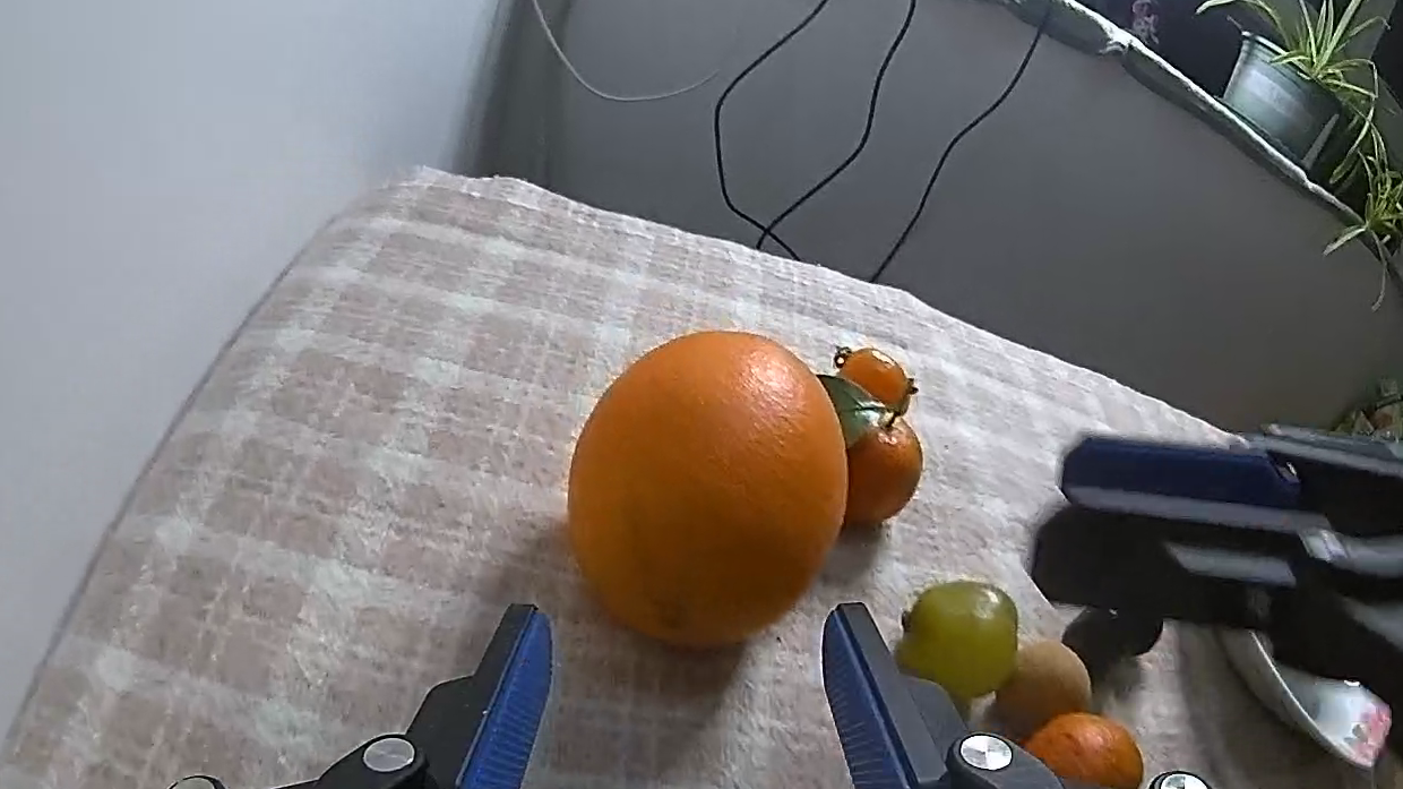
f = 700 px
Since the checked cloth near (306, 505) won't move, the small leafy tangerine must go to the left in the image to meet it.
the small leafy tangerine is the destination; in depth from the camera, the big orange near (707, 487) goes farther
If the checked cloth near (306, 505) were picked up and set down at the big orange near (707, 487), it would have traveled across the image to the right.
